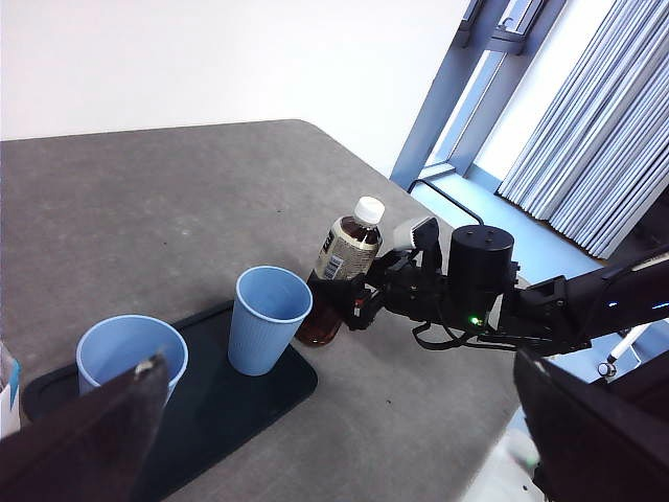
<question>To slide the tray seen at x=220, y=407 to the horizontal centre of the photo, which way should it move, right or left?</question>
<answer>right</answer>
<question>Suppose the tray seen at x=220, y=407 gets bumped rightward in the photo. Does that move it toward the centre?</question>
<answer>yes</answer>
